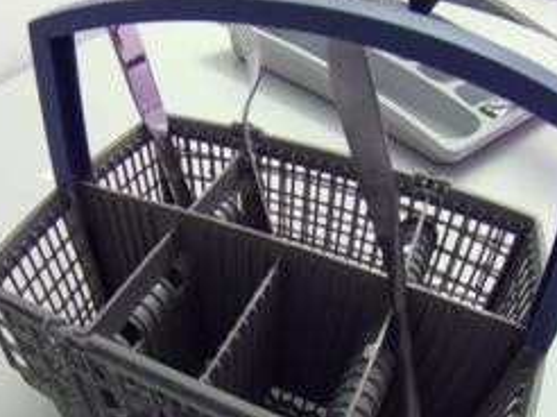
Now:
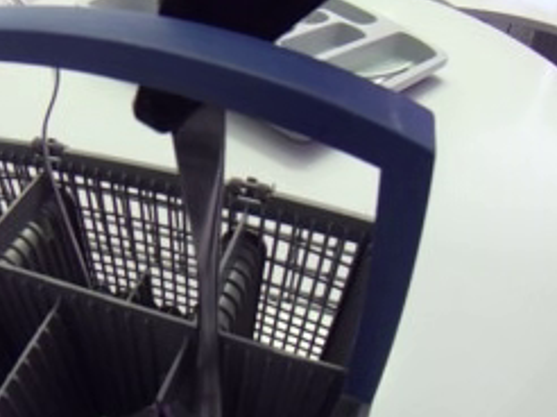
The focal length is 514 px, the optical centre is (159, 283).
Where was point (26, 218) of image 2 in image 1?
[225, 191]
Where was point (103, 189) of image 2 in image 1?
[297, 173]
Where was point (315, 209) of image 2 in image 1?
[486, 202]
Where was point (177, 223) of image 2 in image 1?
[361, 208]
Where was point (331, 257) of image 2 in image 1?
[492, 247]
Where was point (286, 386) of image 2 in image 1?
[474, 341]
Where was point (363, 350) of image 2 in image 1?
[548, 301]
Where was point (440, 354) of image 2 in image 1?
out of view
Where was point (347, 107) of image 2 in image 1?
out of view
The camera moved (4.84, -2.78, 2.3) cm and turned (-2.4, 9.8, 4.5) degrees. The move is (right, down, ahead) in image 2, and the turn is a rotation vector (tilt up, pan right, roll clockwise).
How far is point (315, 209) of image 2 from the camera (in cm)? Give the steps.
In image 1: (486, 202)
Lens distortion: too large to triangulate
Estimated depth: about 20.5 cm
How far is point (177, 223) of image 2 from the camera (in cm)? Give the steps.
In image 1: (361, 208)
Lens distortion: too large to triangulate
Estimated depth: about 23.5 cm
